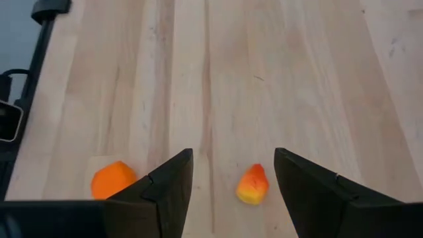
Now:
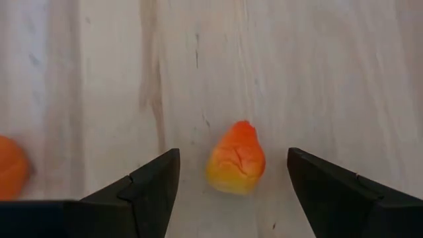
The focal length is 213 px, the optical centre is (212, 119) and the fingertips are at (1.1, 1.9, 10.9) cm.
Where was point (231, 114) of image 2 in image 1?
[250, 160]
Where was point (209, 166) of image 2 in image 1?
[239, 187]
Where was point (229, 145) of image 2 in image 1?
[249, 176]
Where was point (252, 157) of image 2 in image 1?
[262, 183]
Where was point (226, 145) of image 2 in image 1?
[248, 176]
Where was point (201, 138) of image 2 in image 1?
[234, 173]
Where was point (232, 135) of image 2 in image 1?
[251, 171]
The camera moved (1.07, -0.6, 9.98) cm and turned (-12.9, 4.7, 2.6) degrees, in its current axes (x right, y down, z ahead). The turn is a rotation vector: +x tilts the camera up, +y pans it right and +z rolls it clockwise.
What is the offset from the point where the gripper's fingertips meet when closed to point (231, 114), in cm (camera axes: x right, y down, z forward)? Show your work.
In image 1: (250, 160)
Lens distortion: small
Without the rotation = (250, 160) rotated by (12.9, -4.7, -2.6) degrees = (232, 110)
Disparity in y = 110 - 114 = -4 px, too small to triangulate
Depth by eye ≈ 11.7 cm
Right of the camera = (x - centre x) × depth / focal length = (231 - 212) × 11.7 / 213 = 1.0 cm
Down from the camera = (y - centre y) × depth / focal length = (114 - 119) × 11.7 / 213 = -0.3 cm
Offset = (right, down, depth) - fingertips = (1.0, -0.3, 11.7) - (1.1, 1.9, 10.9) = (-0.1, -2.2, 0.8) cm
Is that point where the fingertips would close? maybe
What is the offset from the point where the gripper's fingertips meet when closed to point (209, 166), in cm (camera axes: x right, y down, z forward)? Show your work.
In image 1: (239, 187)
Lens distortion: small
Without the rotation = (239, 187) rotated by (12.9, -4.7, -2.6) degrees = (222, 136)
Disparity in y = 136 - 166 = -30 px
Pixels from centre = 136 - 119 = 17 px
Depth = (focal length × move down - pixels from centre × move ahead) / disparity = (213 × (-0.6) - 17 × 9.98) / (-30) = (-127.8 - 169.66) / (-30) = -297.46 / (-30) = 9.9 cm
Right of the camera = (x - centre x) × depth / focal length = (209 - 212) × 9.9 / 213 = -0.1 cm
Down from the camera = (y - centre y) × depth / focal length = (166 - 119) × 9.9 / 213 = 2.2 cm
Offset = (right, down, depth) - fingertips = (-0.1, 2.2, 9.9) - (1.1, 1.9, 10.9) = (-1.2, 0.3, -1.0) cm
Is that point where the fingertips would close? yes
